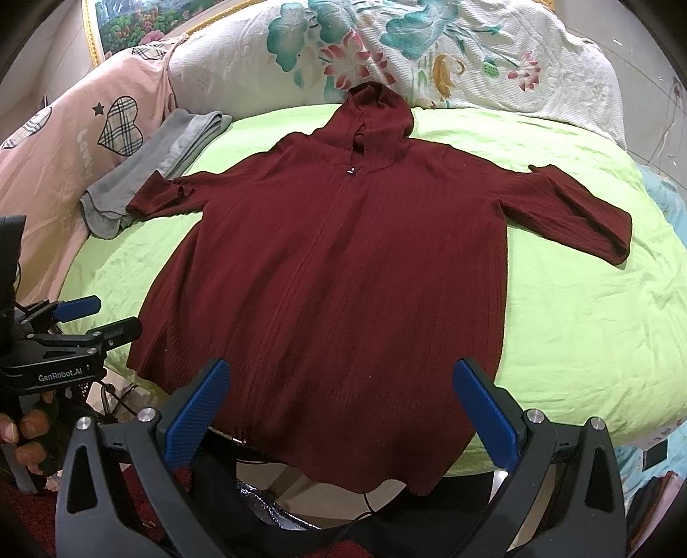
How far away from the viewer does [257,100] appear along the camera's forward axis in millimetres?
622

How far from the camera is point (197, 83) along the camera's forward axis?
1.917ft

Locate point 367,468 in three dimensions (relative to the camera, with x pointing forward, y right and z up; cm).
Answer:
(14.1, 1.9, -12.5)

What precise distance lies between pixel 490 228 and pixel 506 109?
0.567m

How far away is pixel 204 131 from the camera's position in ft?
1.936

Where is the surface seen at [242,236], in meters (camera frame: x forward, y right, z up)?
(0.297, -0.114, 0.052)

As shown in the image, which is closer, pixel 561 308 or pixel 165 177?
pixel 561 308

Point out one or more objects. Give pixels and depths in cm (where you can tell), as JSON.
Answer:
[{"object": "hem", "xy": [344, 463], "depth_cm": 14.6}, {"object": "floral quilt", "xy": [451, 51]}, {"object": "hood", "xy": [369, 119], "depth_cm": 50.0}]

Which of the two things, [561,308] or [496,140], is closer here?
[561,308]

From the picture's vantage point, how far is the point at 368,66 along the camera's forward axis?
0.512 meters

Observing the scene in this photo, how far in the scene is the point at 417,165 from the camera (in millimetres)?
388

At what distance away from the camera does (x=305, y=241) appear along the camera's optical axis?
28.0cm

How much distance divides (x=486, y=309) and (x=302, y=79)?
2.358 ft

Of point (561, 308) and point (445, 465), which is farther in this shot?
point (561, 308)

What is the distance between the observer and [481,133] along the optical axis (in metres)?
0.426

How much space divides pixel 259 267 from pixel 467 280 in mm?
201

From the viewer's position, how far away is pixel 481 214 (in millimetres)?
267

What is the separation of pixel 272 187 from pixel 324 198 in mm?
99
